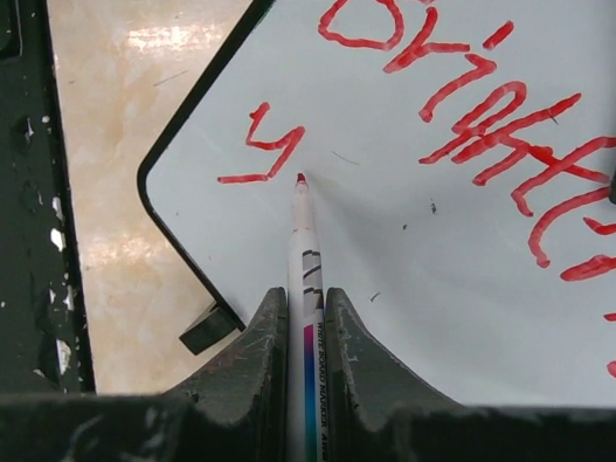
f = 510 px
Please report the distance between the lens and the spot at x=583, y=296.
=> 0.151 m.
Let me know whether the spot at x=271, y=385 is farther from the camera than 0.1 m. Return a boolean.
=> False
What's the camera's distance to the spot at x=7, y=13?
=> 0.264 m.
